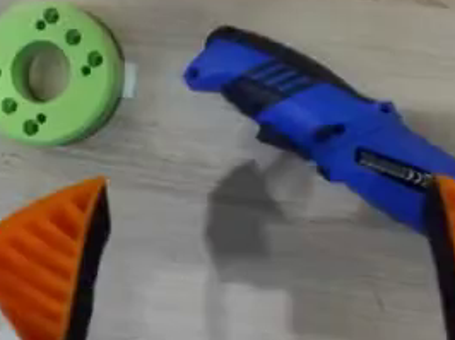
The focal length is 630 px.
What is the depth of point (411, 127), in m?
0.380
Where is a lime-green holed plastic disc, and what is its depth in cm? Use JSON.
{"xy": [55, 122], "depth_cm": 37.9}
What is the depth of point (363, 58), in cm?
38.3
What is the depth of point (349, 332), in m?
0.382
